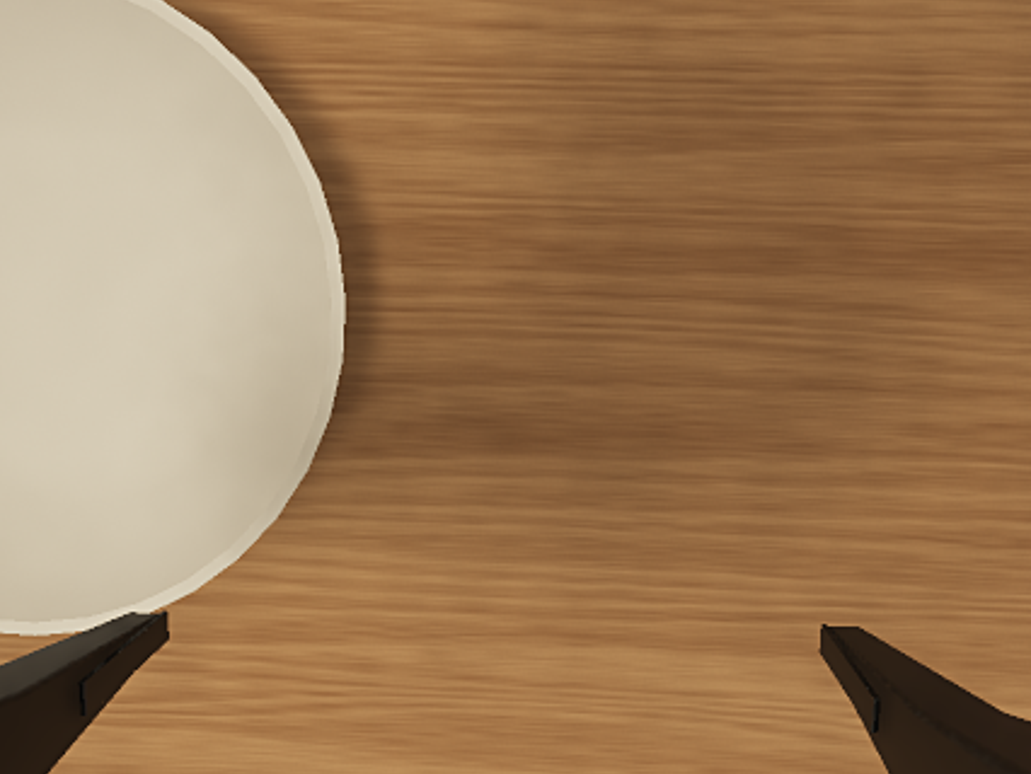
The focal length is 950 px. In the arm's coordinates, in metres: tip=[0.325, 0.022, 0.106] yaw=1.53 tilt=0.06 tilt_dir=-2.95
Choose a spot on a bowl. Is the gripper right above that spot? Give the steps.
Bowl: at (110, 301)
Where the gripper would land: (532, 497)
Error right in the image ~ -0.104 m
Error up in the image ~ 0.047 m
Image right, in the arm's axes = (cos(yaw), sin(yaw)) = (cos(1.53), sin(1.53)) = (0.041, 0.999)
Image up, in the arm's axes = (-sin(yaw), cos(yaw)) = (-0.999, 0.041)
Move = error right * image right + error up * image up = -0.104 * (0.041, 0.999) + 0.047 * (-0.999, 0.041) = (-0.051, -0.102) m
New position = tip + move = (0.325, 0.022) + (-0.051, -0.102) = (0.274, -0.080) m
Length of the move = sqrt((-0.051)**2 + (-0.102)**2) = 0.114 m
Lined up (within 0.02 m)? 0.114 >= 0.02, so no
